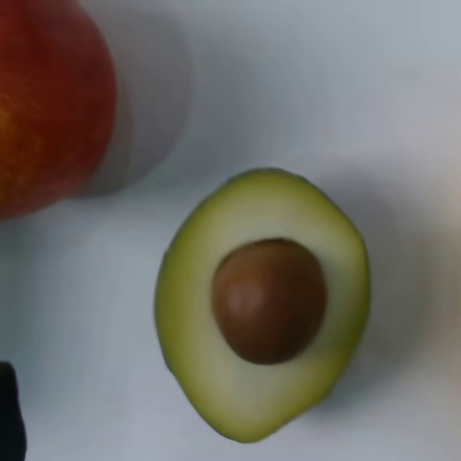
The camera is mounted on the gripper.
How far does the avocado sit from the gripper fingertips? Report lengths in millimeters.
About 44 mm
